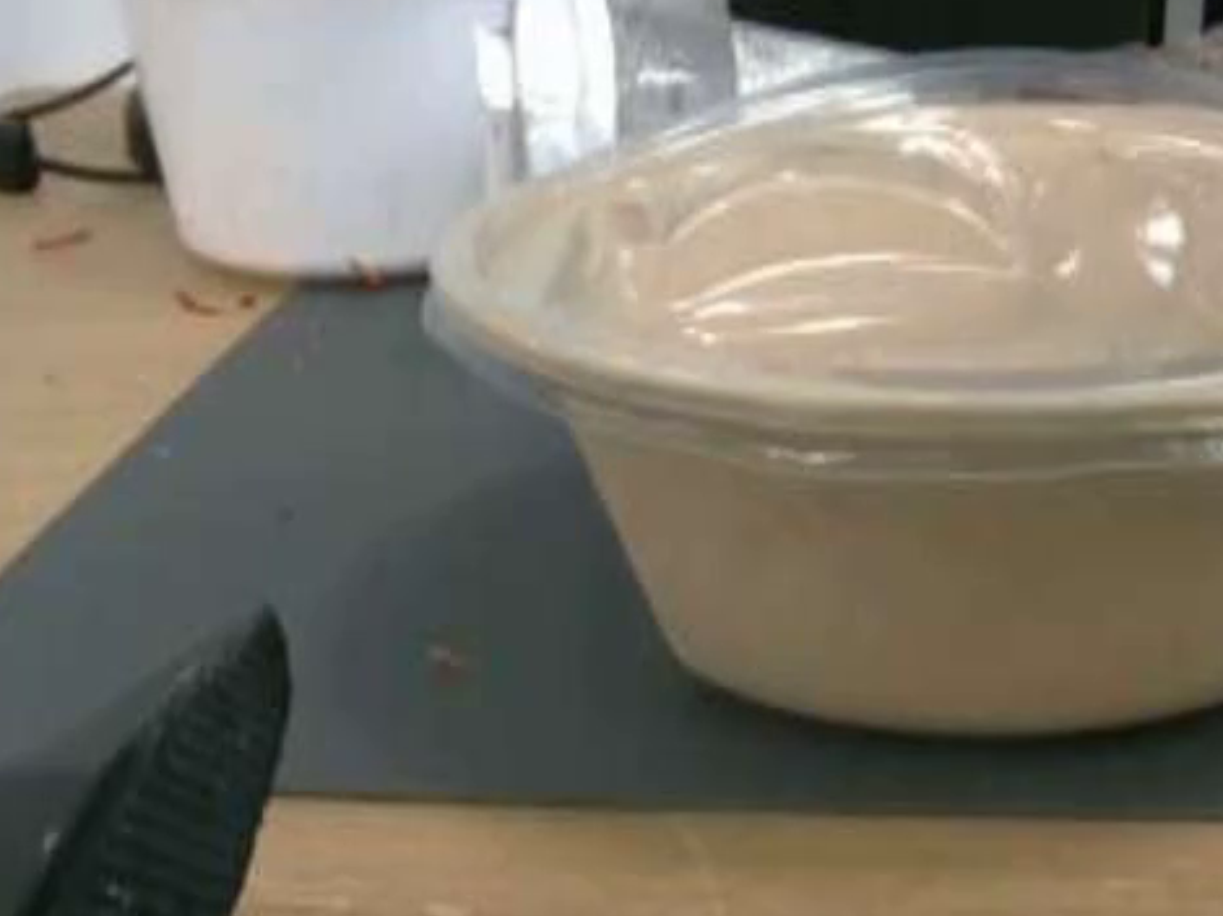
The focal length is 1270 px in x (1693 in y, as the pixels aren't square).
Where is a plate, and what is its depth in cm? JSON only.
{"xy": [1010, 404], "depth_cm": 16.8}
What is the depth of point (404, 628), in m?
0.271
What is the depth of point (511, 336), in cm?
19.4
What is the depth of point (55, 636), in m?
0.277
